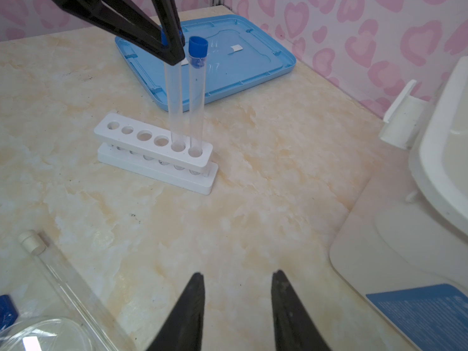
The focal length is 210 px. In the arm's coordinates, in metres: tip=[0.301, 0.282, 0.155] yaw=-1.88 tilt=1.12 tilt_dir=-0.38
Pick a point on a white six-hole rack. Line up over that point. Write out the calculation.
White six-hole rack: at (155, 150)
Spot straight below the gripper: (214, 311)
Offset right in the image ≈ -0.080 m
Offset up in the image ≈ 0.145 m
Image right, in the arm's axes = (cos(yaw), sin(yaw)) = (cos(-1.88), sin(-1.88)) = (-0.304, -0.953)
Image up, in the arm's axes = (-sin(yaw), cos(yaw)) = (0.953, -0.304)
Move = offset right × image right + offset up × image up = -0.080 × (-0.304, -0.953) + 0.145 × (0.953, -0.304) = (0.163, 0.032) m
Goal = tip + move = (0.301, 0.282) + (0.163, 0.032) = (0.464, 0.314) m
Length of the move = √(0.163² + 0.032²) = 0.166 m
Lined up to begin with (within 0.02 m)? 0.166 ≥ 0.02, so no
